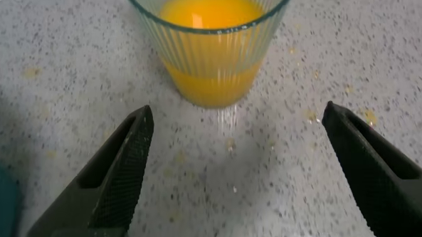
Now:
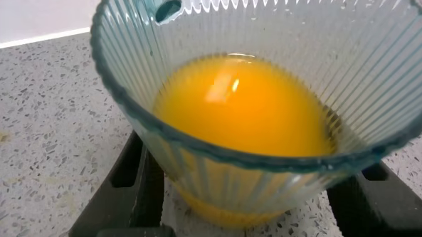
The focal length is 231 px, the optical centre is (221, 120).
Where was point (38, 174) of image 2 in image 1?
[71, 93]
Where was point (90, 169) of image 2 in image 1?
[106, 86]
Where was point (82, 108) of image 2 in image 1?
[87, 43]
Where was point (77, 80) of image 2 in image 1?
[75, 21]
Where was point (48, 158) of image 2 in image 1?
[74, 82]
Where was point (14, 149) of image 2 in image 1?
[48, 79]
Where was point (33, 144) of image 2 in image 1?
[60, 74]
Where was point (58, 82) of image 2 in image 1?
[61, 24]
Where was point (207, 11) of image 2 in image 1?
out of view
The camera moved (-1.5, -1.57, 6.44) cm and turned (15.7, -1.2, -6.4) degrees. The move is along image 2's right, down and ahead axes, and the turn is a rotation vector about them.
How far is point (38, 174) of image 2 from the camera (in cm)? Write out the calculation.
In image 1: (71, 93)
Lens distortion: small
Without the rotation = (71, 93) rotated by (-15.7, 1.2, 6.4) degrees = (79, 140)
Parallax in x = 79 - 38 = 41 px
Pixels from centre = 79 - 221 = -142 px
Depth = (focal length × move right - pixels from centre × move ahead) / parallax = (231 × (-1.5) - (-142) × 6.44) / 41 = (-346.5 - (-914.48)) / 41 = 567.98 / 41 = 13.9 cm
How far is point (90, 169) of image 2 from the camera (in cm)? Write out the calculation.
In image 1: (106, 86)
Lens distortion: small
Without the rotation = (106, 86) rotated by (-15.7, 1.2, 6.4) degrees = (114, 137)
Parallax in y = 137 - 169 = -32 px
Pixels from centre = 137 - 120 = 17 px
Depth = (focal length × move down - pixels from centre × move ahead) / parallax = (231 × (-1.57) - 17 × 6.44) / (-32) = (-362.67 - 109.48) / (-32) = -472.15 / (-32) = 14.8 cm
